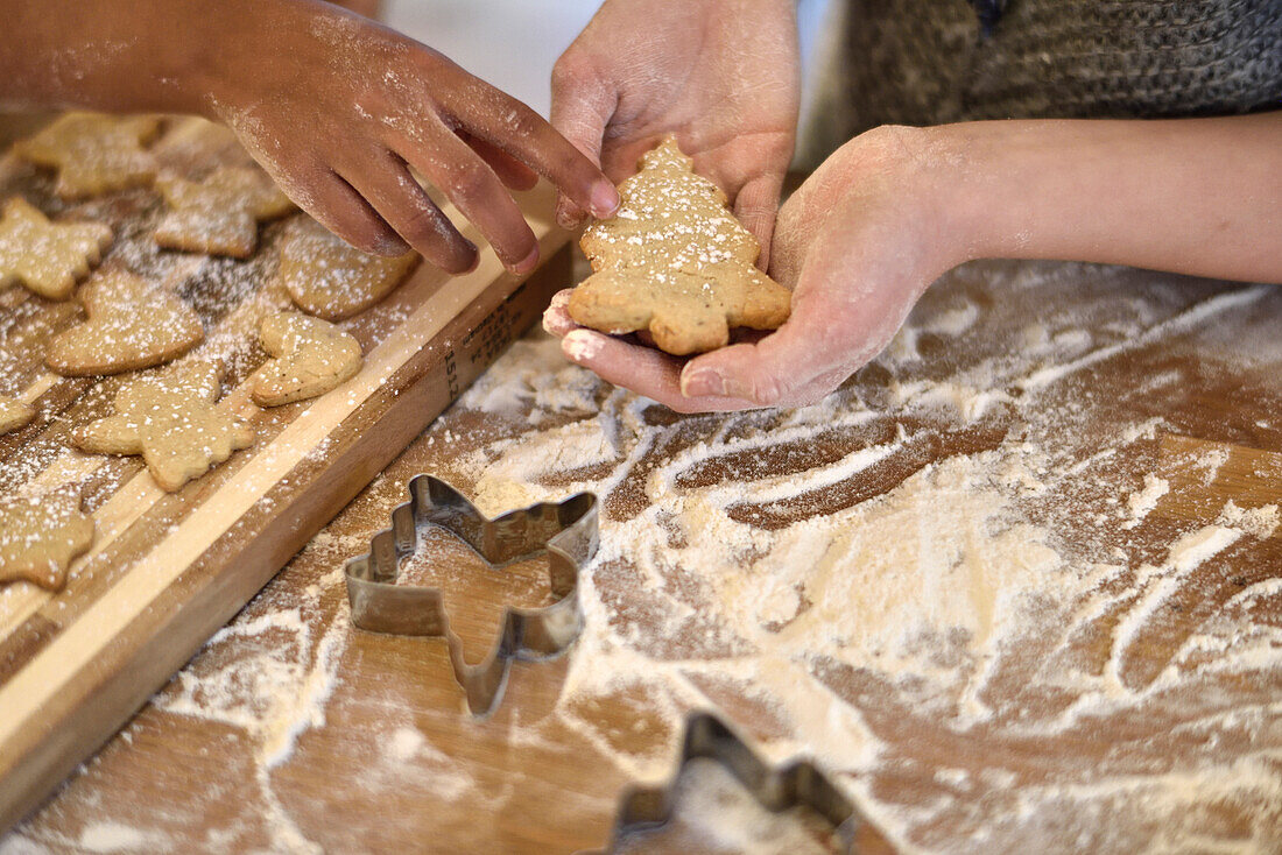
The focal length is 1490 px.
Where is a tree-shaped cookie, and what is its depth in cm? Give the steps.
Pixel: (676, 262)
Edges: (619, 207), (773, 329)
Apparent size = √((773 − 619)² + (329 − 207)²) = 196 px
Physical size ≈ 6.3 cm
Depth = focal length × physical size ÷ apparent size = 1490 × 6.3 ÷ 196 = 47.9 cm
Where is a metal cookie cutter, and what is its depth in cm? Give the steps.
Pixel: (499, 551)
Edges: (347, 585), (593, 553)
Apparent size = √((593 − 347)² + (585 − 553)²) = 248 px
Physical size ≈ 7.4 cm
Depth = focal length × physical size ÷ apparent size = 1490 × 7.4 ÷ 248 = 44.5 cm
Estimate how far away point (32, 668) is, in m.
0.408
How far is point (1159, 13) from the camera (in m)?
0.508
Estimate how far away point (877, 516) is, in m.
0.469
